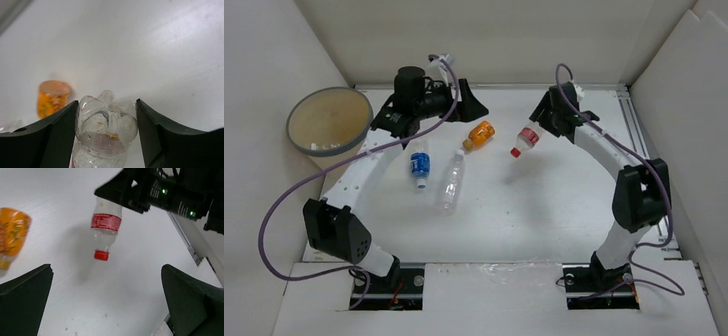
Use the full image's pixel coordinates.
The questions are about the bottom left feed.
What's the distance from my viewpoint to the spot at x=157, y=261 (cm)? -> approximately 63.6 cm
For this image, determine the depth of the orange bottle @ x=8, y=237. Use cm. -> approximately 33.4 cm
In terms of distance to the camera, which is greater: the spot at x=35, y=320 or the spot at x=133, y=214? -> the spot at x=133, y=214
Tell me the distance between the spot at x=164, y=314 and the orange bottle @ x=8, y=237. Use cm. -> approximately 50.8 cm
